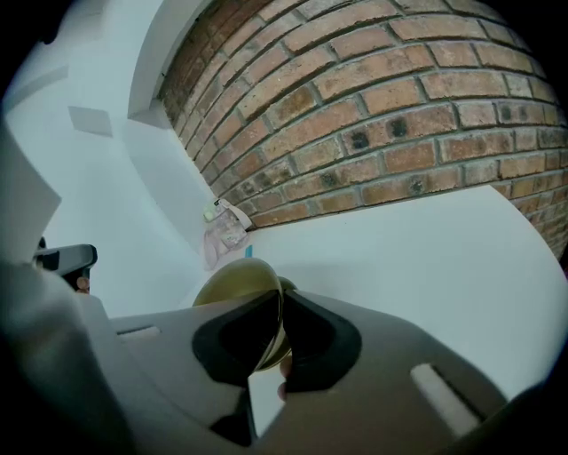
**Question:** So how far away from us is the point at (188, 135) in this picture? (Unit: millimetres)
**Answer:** I'd say 366 mm.

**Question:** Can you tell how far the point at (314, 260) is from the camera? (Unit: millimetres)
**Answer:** 244 mm, roughly.

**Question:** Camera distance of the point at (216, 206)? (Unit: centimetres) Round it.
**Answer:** 38 cm, roughly.

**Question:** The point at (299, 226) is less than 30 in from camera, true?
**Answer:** yes

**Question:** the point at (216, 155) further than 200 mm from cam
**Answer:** yes

